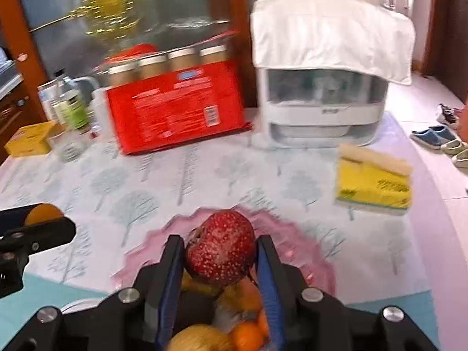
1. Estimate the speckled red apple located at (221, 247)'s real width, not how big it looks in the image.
Roughly 2.8 centimetres
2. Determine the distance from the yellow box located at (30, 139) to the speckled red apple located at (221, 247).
Roughly 80.1 centimetres
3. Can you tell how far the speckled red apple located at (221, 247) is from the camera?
Roughly 10.3 centimetres
